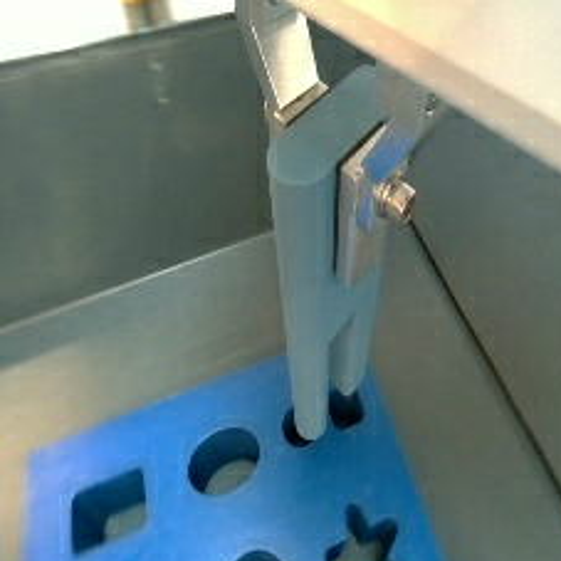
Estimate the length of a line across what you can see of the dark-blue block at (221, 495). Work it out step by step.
Physical span ≈ 23.6 cm
Edges: (28, 495), (416, 495)
Span in pixels = 416 - 28 = 388 px
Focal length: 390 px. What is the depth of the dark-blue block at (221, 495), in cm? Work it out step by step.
Depth = focal length * physical span / span in pixels = 390 * 23.6 / 388 = 23.7 cm
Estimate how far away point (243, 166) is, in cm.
35.1
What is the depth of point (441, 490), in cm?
28.9
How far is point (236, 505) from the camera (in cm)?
23.3
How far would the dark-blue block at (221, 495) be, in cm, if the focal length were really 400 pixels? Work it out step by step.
Depth = focal length * physical span / span in pixels = 400 * 23.6 / 388 = 24.3 cm
